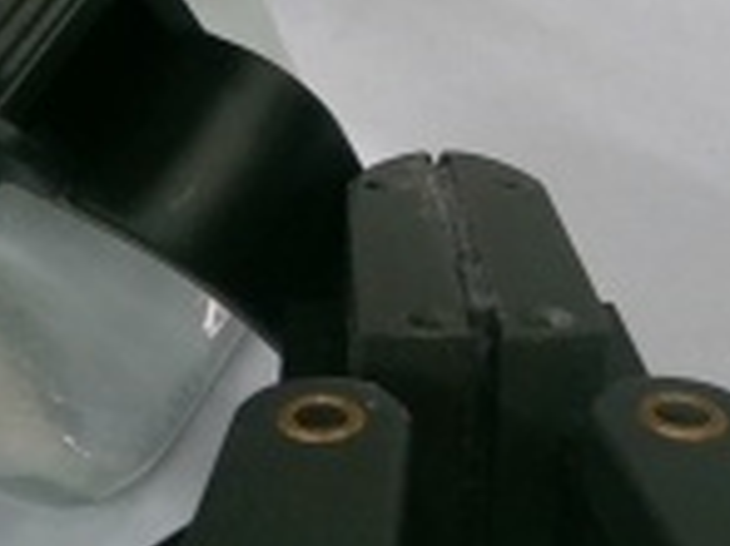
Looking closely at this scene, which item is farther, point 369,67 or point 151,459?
point 369,67

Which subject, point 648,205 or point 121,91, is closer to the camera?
point 121,91

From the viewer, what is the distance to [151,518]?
148 mm

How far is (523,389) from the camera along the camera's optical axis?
7.6 cm

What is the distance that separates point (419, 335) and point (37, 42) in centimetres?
3.4

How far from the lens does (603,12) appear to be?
0.555 ft

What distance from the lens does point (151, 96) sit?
2.95 inches

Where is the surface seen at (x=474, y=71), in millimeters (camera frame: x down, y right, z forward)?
(-32, 17, 170)

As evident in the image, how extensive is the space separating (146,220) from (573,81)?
0.330 feet

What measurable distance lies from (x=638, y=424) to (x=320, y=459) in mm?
20

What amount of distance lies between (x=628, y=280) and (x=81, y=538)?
8.3 centimetres

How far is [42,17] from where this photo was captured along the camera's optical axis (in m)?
0.076

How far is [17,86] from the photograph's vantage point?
0.076 m

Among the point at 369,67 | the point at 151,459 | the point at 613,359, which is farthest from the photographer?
the point at 369,67

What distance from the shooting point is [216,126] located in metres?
0.075

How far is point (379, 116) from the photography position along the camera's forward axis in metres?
0.171

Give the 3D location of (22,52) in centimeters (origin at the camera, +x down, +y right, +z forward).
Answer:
(-1.6, -2.5, 7.6)

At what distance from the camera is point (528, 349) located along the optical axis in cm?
7.5

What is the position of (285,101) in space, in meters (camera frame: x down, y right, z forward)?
(-0.013, -0.006, 0.078)

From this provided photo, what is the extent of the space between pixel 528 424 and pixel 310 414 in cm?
1.6

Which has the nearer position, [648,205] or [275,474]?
[275,474]

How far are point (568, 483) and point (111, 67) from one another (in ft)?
0.142

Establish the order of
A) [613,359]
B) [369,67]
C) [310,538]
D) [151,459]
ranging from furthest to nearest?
[369,67], [151,459], [613,359], [310,538]
